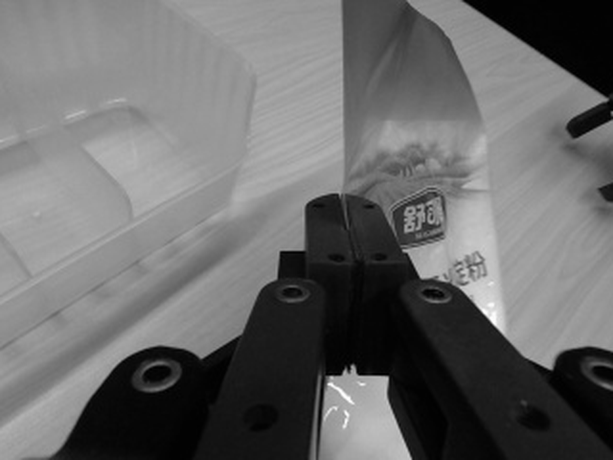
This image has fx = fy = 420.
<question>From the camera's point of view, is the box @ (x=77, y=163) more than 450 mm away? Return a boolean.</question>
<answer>False</answer>
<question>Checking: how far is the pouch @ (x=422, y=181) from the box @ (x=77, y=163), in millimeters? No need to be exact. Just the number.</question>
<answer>184</answer>
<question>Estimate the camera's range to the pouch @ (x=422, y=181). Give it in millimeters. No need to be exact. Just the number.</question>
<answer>135</answer>
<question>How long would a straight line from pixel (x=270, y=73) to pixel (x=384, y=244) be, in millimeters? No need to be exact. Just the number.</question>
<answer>332</answer>
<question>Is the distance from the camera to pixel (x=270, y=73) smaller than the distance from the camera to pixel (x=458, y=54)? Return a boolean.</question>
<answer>True</answer>
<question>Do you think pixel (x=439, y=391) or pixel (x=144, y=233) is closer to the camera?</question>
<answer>pixel (x=439, y=391)</answer>
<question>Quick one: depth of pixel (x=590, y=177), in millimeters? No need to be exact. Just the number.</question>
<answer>420</answer>
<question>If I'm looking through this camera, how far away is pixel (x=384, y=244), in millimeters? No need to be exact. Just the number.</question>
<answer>91</answer>
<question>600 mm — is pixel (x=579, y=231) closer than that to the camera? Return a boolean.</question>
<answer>True</answer>
